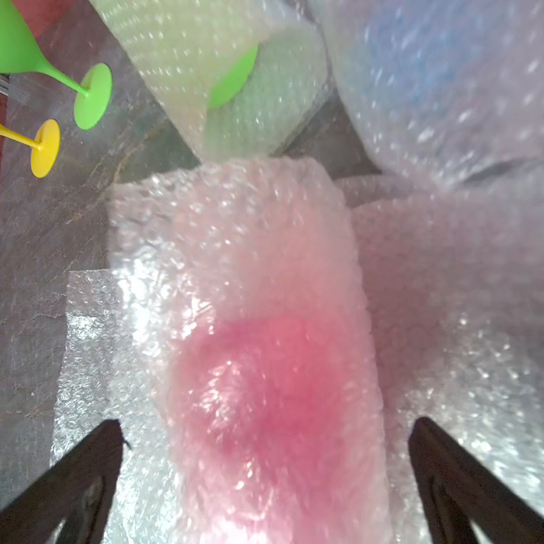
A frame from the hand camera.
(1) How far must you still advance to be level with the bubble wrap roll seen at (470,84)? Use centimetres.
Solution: Roughly 4.4 cm ahead of the tips.
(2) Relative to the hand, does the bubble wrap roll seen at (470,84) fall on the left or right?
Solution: Right.
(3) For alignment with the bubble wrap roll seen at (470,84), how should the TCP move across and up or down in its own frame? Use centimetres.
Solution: Shift 6.3 cm to the right and 9.3 cm up.
